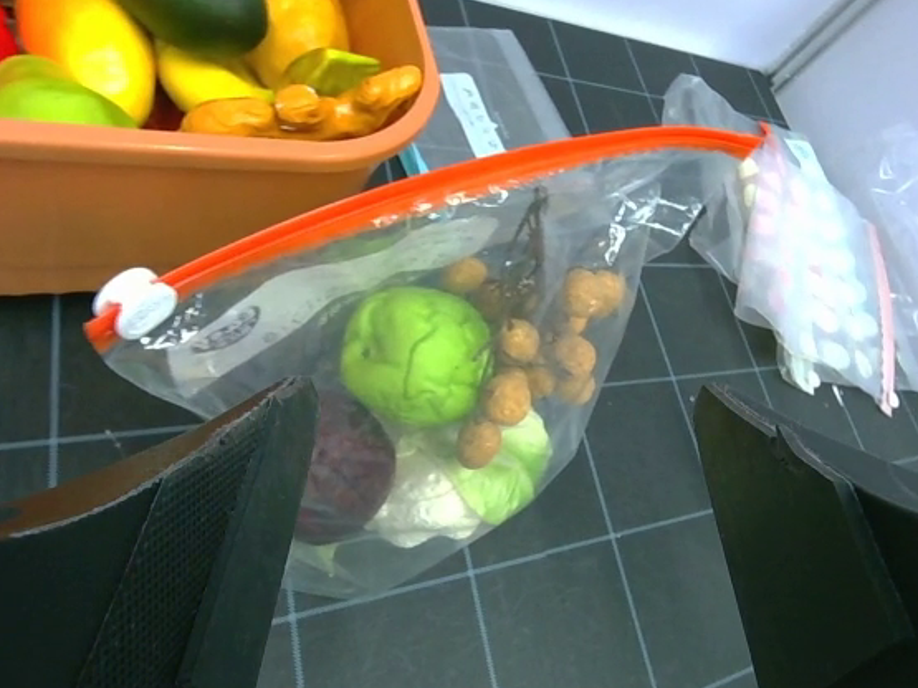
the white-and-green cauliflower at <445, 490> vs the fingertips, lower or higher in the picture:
lower
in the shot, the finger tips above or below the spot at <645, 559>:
above
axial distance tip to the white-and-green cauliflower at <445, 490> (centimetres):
5
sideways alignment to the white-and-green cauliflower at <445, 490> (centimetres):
3 left
